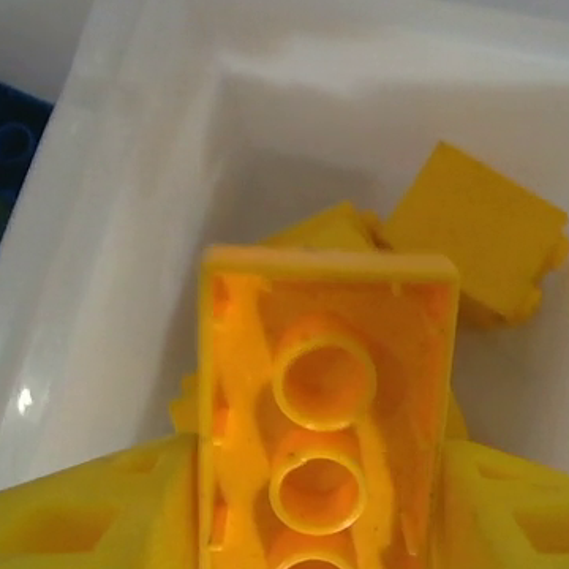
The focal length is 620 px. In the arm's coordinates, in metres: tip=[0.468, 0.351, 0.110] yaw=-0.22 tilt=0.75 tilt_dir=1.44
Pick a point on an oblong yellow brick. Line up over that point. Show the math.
Oblong yellow brick: at (329, 432)
Where the gripper would land: (318, 469)
Offset right in the image ~ 0.003 m
Offset up in the image ~ 0.006 m
Image right, in the arm's axes = (cos(yaw), sin(yaw)) = (cos(-0.22), sin(-0.22)) = (0.976, -0.218)
Image up, in the arm's axes = (-sin(yaw), cos(yaw)) = (0.218, 0.976)
Move = offset right * image right + offset up * image up = 0.003 * (0.976, -0.218) + 0.006 * (0.218, 0.976) = (0.004, 0.005) m
New position = tip + move = (0.468, 0.351) + (0.004, 0.005) = (0.472, 0.356) m
Length of the move = sqrt(0.004**2 + 0.005**2) = 0.006 m
Lined up before moving (within 0.02 m)? 0.006 < 0.02, so yes
